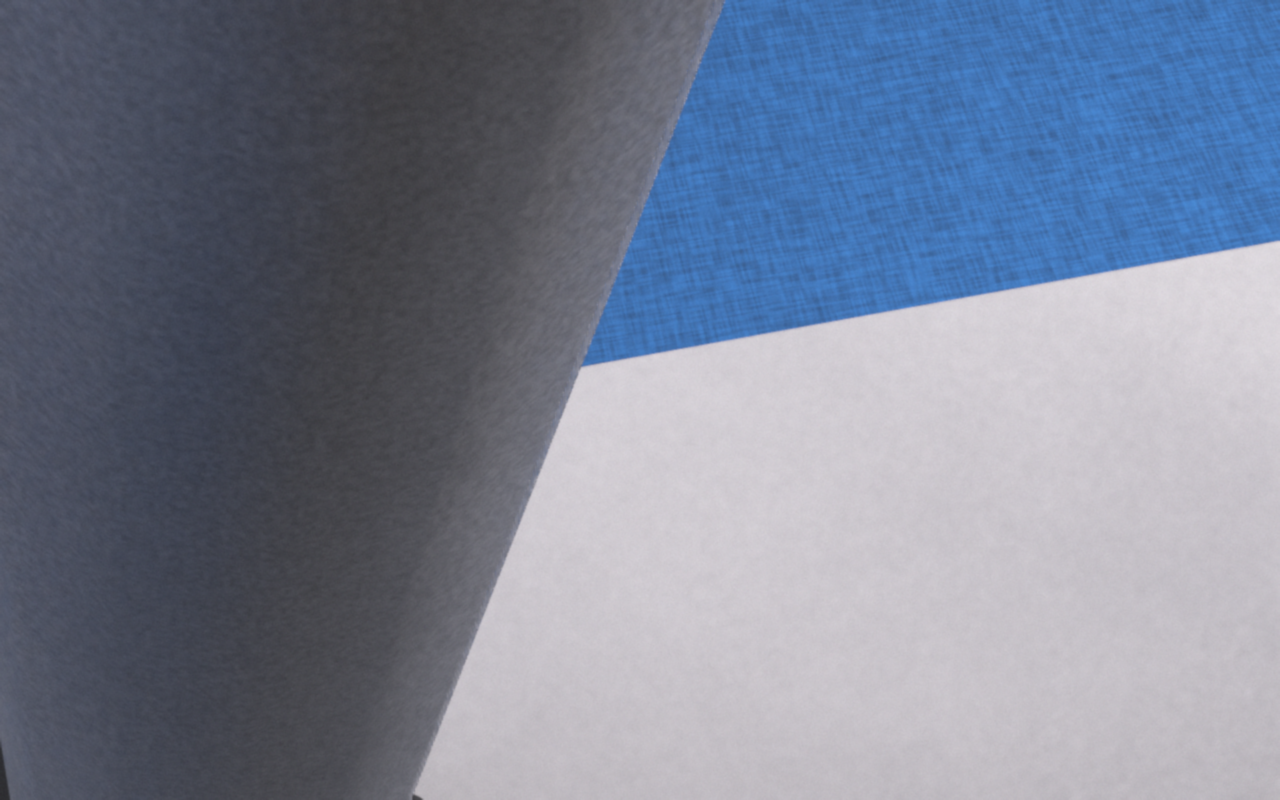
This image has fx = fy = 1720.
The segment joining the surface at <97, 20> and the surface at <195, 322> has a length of 1.2 inches.
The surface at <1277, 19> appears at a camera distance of 75.0 inches.
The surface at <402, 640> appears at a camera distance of 7.8 inches.
